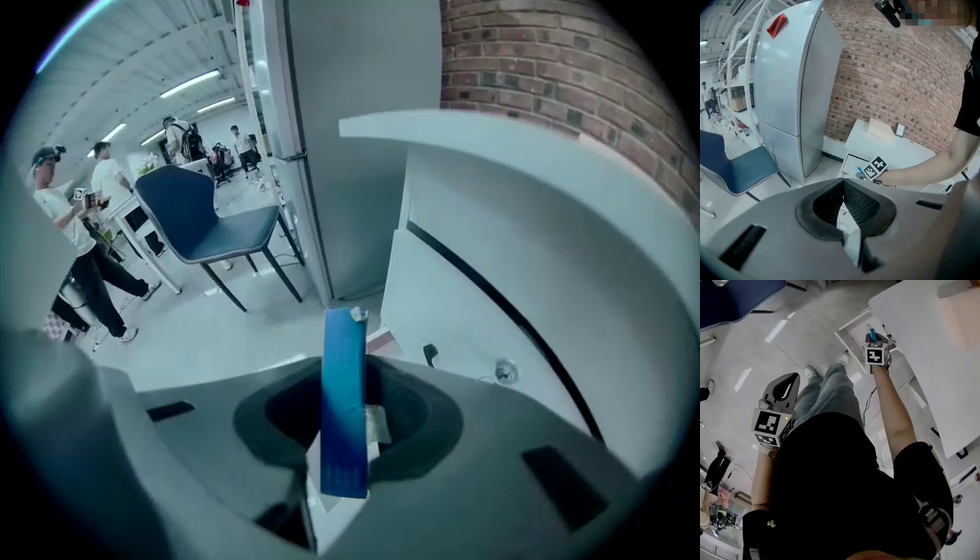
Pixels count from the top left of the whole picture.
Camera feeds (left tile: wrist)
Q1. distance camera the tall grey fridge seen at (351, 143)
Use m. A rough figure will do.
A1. 0.39 m

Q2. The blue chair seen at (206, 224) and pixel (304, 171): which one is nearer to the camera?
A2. pixel (304, 171)

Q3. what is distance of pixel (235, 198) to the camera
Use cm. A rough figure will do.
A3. 222 cm

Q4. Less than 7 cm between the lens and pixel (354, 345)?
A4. no

